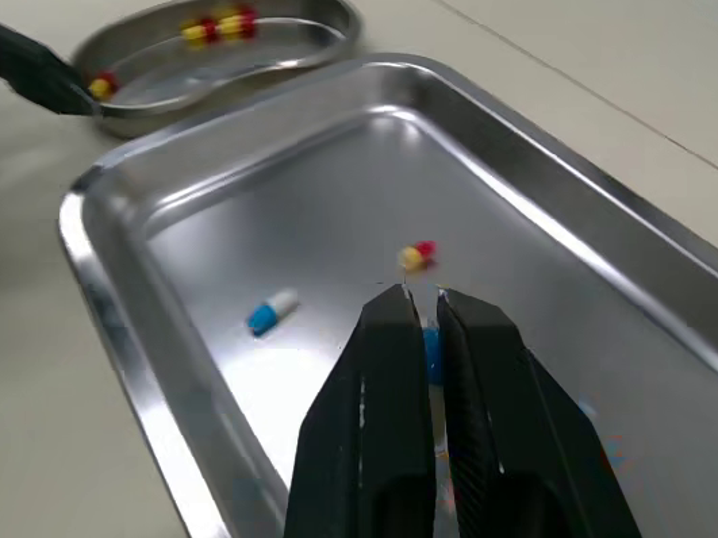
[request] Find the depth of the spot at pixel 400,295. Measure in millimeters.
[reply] 91 mm
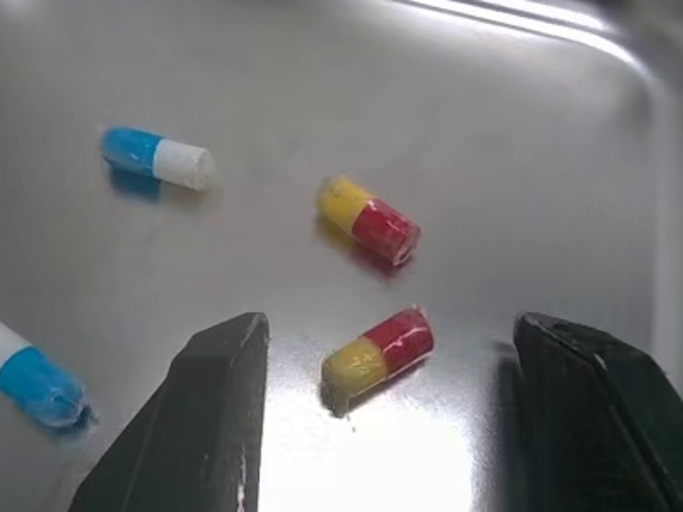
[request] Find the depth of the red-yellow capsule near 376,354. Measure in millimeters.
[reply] 100 mm
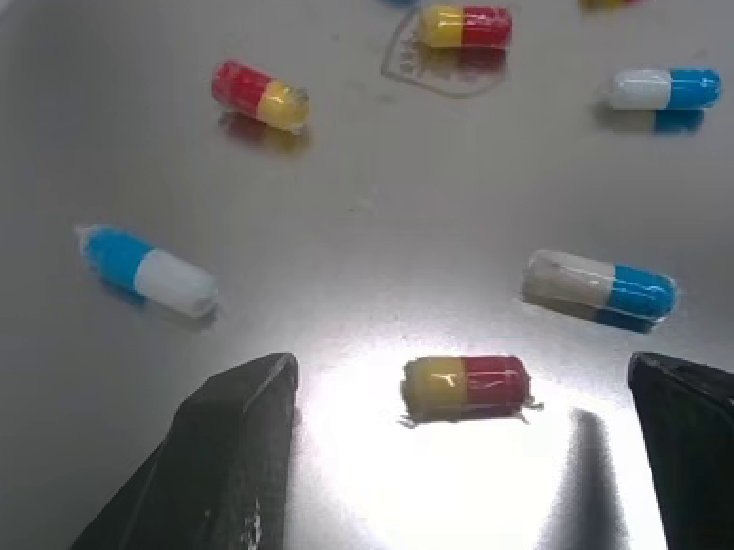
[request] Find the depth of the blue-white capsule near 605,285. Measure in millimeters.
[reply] 118 mm
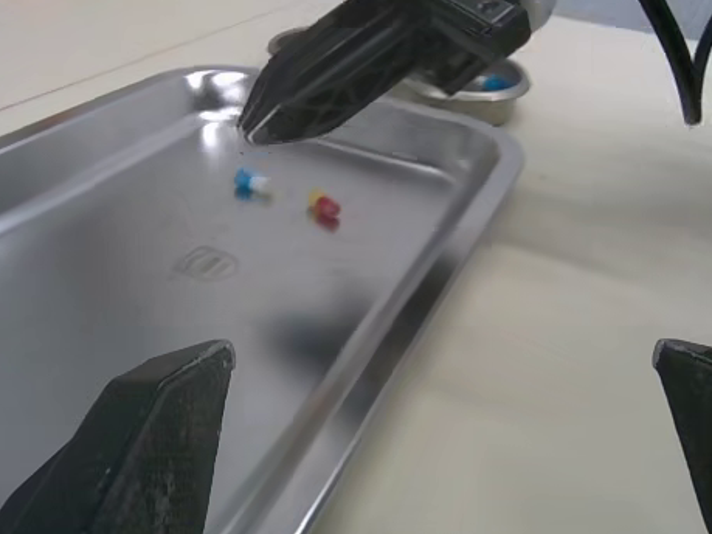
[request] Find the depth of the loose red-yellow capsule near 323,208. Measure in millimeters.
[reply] 282 mm
